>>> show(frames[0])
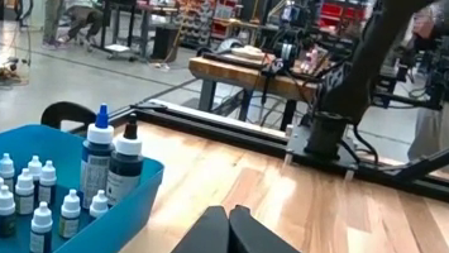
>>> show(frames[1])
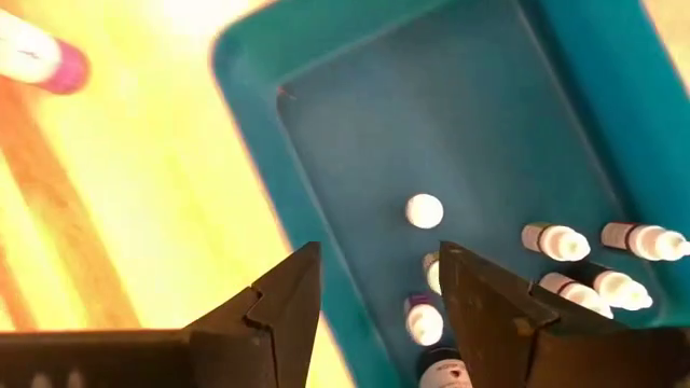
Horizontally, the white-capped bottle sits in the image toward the right.
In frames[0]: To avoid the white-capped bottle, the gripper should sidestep right.
